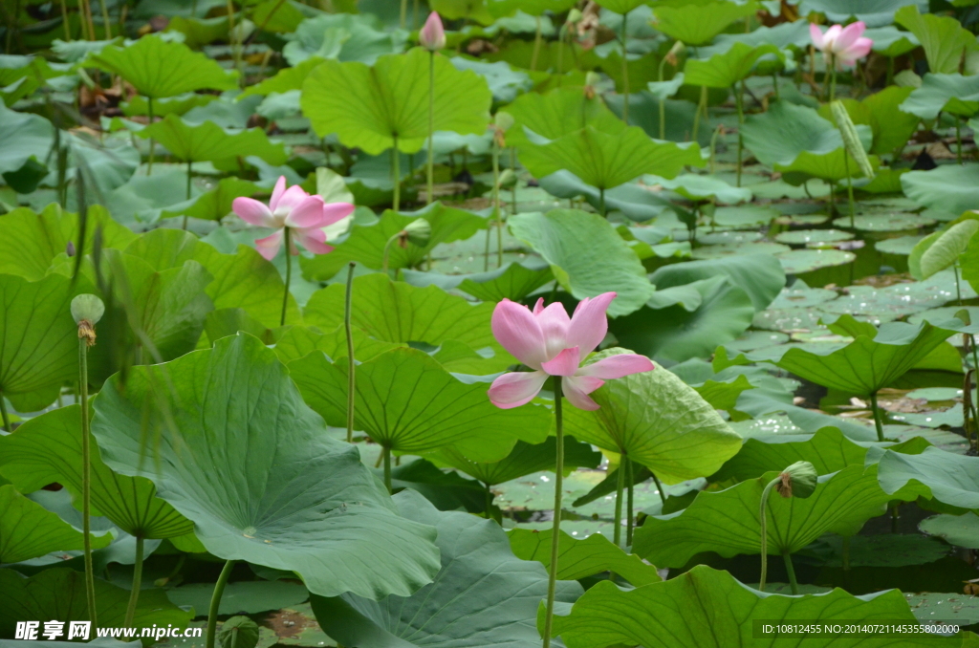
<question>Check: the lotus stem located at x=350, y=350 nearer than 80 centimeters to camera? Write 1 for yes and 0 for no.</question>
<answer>0</answer>
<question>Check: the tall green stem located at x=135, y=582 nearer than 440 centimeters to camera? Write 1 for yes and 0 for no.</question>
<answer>1</answer>
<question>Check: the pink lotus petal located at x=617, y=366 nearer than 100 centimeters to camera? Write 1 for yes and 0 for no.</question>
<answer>0</answer>
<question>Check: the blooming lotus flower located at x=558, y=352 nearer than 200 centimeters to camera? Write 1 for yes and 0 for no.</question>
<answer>1</answer>
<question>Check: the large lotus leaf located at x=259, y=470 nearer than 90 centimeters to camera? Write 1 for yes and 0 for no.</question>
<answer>0</answer>
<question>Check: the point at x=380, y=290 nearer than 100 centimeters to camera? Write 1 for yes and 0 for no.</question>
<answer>0</answer>
